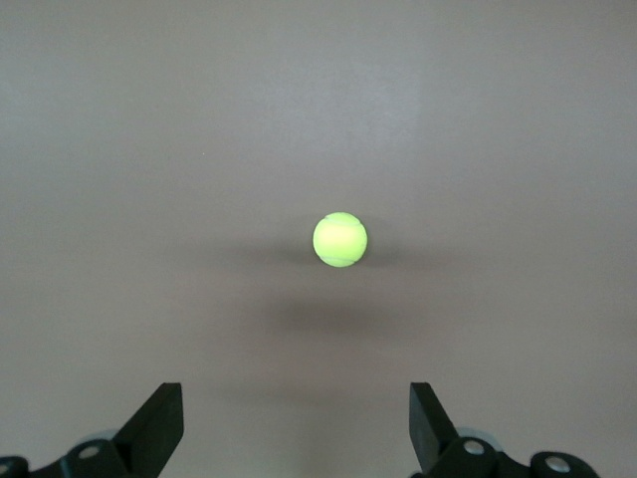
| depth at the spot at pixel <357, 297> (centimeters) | 52 |
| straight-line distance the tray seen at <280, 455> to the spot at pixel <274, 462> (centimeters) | can't see any tray |
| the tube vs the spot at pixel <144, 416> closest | tube not found |
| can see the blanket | N |
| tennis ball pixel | <340, 239> |
